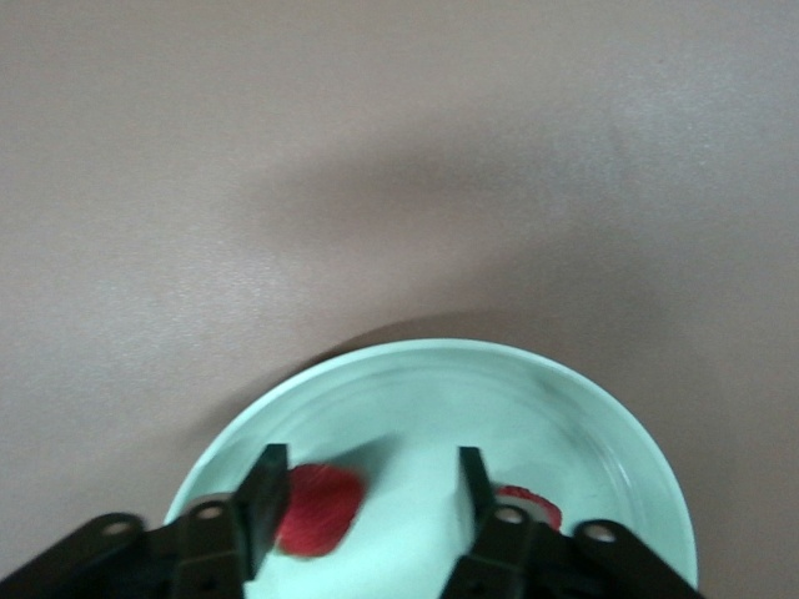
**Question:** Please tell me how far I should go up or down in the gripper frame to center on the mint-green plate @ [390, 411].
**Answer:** up by 2.0 centimetres

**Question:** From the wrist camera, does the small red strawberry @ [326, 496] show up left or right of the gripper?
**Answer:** left

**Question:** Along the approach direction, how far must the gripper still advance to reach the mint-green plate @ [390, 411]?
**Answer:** roughly 2.2 centimetres

